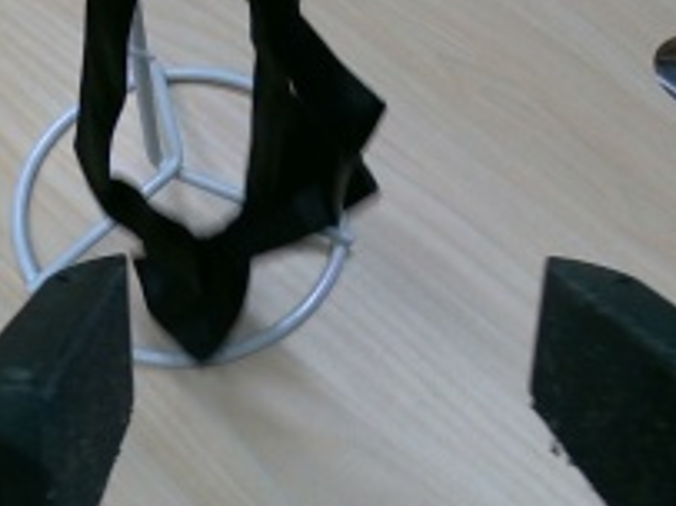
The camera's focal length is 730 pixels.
Input: I want to know how far pixel (544,447) is from the camera. I need it in cm.
Output: 27.2
Input: For this image, determine the depth of pixel (507,501). I need it in cm.
Output: 26.1
Input: Range to pixel (347,414)? I need it in cm.
Output: 26.6
Input: Quick one: depth of pixel (164,108)? I need it in cm.
Output: 29.1
Input: In this photo, does pixel (28,274) lie less than 56cm from the point the shot was taken from? (yes/no)
Output: Yes.
